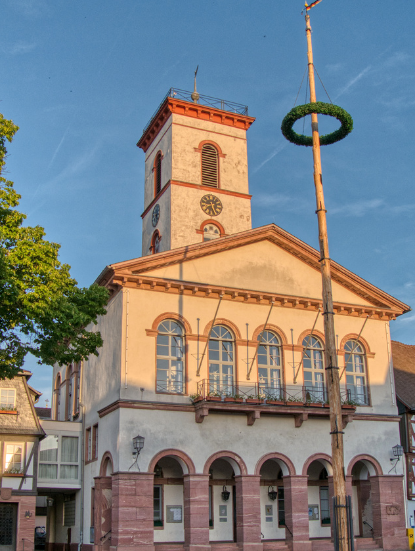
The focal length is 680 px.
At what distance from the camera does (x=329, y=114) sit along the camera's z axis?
15551 millimetres

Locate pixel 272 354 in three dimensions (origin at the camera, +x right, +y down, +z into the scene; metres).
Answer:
(2.64, 3.20, 27.46)

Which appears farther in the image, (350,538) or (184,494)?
(184,494)

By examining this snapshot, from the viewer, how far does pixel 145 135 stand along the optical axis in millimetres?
41003

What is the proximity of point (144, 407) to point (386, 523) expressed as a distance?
11360 mm

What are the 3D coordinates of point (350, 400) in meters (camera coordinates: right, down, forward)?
(5.95, 5.19, 28.07)

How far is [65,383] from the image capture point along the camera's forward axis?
3392cm

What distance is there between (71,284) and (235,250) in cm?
1052

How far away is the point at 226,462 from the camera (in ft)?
88.0

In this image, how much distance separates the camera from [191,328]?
25953mm

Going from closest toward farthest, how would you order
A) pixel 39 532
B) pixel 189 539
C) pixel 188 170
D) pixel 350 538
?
pixel 350 538 → pixel 189 539 → pixel 188 170 → pixel 39 532

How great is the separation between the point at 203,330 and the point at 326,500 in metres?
9.14

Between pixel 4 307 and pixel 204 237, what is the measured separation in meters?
19.3

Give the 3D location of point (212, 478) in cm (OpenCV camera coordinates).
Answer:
(19, 805, 2676)

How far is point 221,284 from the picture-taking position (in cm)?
2708

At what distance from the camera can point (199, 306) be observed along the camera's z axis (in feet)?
86.7

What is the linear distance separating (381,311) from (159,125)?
1706 centimetres

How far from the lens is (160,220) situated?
3687 cm

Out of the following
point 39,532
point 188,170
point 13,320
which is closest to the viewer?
point 13,320

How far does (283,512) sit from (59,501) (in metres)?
11.3

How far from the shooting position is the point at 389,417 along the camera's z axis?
28.7m

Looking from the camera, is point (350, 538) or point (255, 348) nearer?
point (350, 538)

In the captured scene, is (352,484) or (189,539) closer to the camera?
(189,539)
